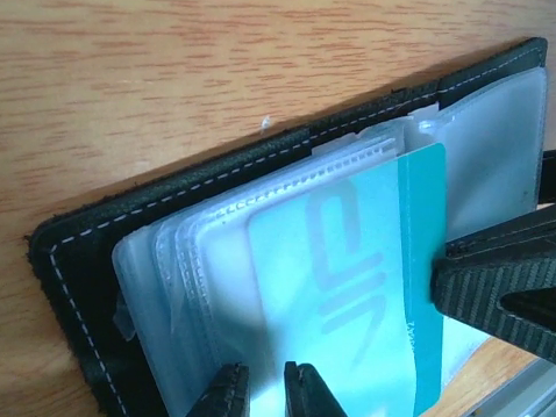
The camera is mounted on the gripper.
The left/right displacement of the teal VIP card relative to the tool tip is 1.7 cm to the right.
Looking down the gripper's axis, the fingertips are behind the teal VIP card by 1.7 cm.
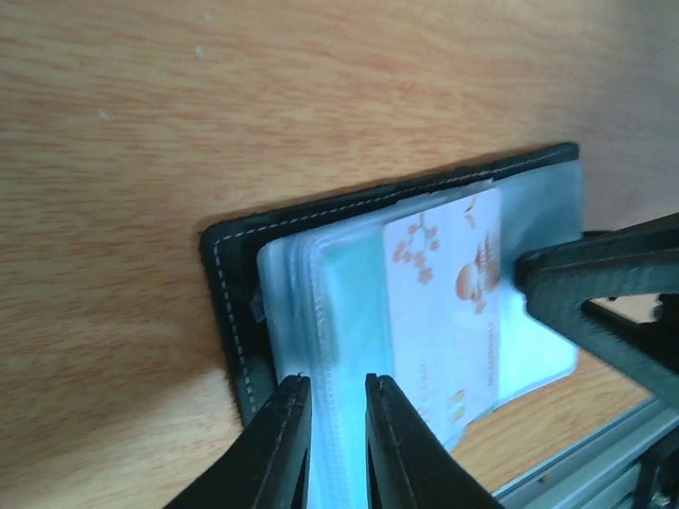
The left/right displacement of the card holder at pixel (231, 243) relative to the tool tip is 2.5 cm to the left.
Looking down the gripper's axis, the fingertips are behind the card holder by 1.6 cm.
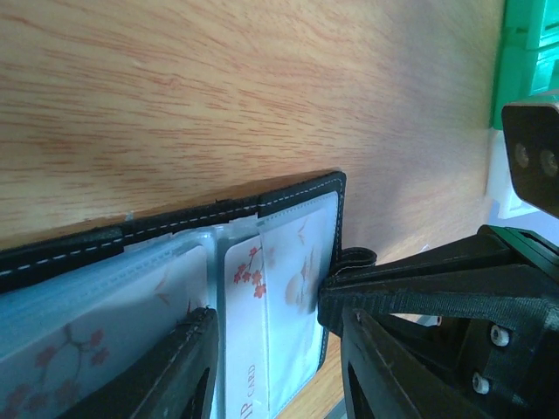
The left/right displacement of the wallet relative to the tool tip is 3.3 cm to the left.
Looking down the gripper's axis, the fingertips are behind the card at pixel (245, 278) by 1.3 cm.
